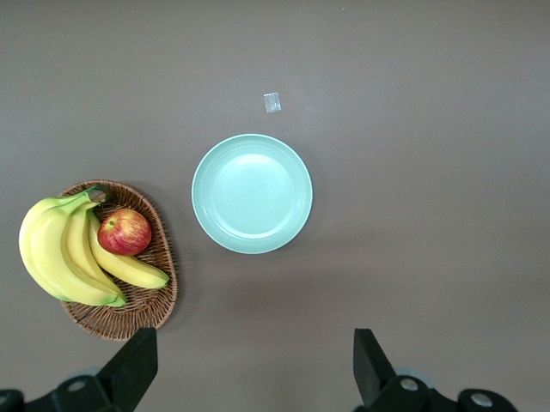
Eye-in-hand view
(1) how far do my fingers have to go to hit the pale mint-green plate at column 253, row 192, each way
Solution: Go 0.032 metres left, 0.056 metres up and 0.408 metres forward.
